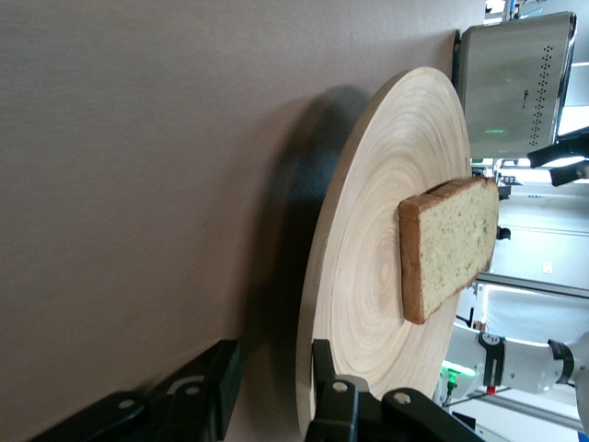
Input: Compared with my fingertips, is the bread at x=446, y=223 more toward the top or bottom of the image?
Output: Top
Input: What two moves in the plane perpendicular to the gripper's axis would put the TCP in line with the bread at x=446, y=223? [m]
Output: Right by 0.149 m, then up by 0.049 m
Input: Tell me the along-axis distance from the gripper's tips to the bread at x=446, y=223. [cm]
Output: Around 17.2 cm
